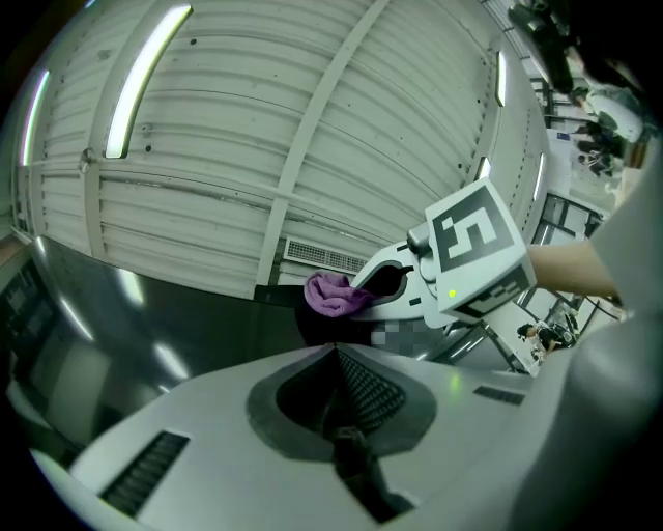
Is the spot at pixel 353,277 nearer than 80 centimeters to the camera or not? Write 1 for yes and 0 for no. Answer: 0
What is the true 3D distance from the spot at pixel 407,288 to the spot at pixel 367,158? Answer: Approximately 139.6 centimeters.
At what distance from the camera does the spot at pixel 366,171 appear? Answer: Approximately 120.7 centimeters.
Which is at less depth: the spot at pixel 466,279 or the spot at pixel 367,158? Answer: The spot at pixel 466,279.
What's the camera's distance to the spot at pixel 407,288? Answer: Approximately 14.8 centimeters.
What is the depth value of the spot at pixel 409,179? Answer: Approximately 132.2 centimeters.
